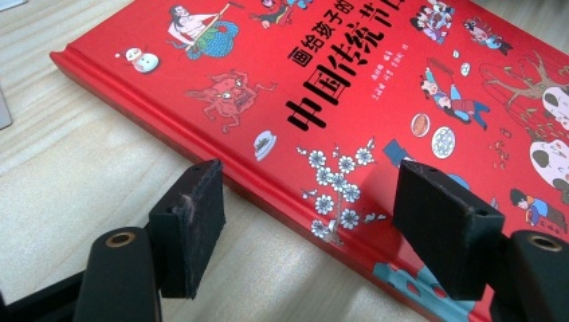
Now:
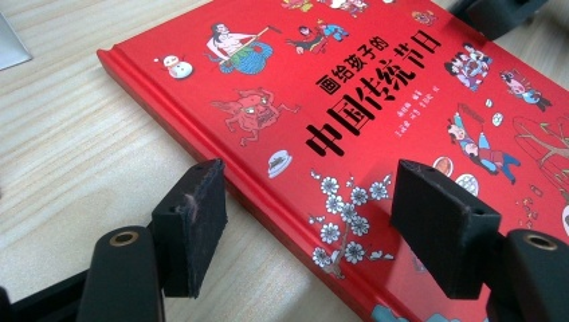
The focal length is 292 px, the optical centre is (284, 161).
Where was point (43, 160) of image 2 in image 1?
[47, 92]
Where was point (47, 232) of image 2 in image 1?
[56, 151]
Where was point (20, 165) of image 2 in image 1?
[27, 96]
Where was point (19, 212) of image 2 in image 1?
[29, 135]
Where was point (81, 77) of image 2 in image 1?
[76, 20]
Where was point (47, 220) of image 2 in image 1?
[55, 142]
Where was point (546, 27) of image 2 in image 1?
out of view
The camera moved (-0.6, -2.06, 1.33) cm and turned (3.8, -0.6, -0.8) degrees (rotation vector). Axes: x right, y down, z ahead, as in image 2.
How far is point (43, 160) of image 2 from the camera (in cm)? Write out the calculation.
Same point in image 1: (47, 92)
Lens distortion: small
Corrected for the turn = (47, 92) rotated by (-3.8, 0.6, 0.8) degrees = (56, 109)
Shift in y = 109 - 160 = -51 px
Pixels from centre = 109 - 161 = -52 px
Depth = (focal length * move down - pixels from centre * move ahead) / shift = (292 * (-2.06) - (-52) * 1.33) / (-51) = (-601.52 - (-69.16)) / (-51) = -532.36 / (-51) = 10.4 cm
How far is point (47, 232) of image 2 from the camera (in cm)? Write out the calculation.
Same point in image 1: (56, 151)
Lens distortion: small
Corrected for the turn = (56, 151) rotated by (-3.8, 0.6, 0.8) degrees = (61, 167)
Shift in y = 167 - 232 = -65 px
Pixels from centre = 167 - 161 = 6 px
Depth = (focal length * move down - pixels from centre * move ahead) / shift = (292 * (-2.06) - 6 * 1.33) / (-65) = (-601.52 - 7.98) / (-65) = -609.5 / (-65) = 9.4 cm
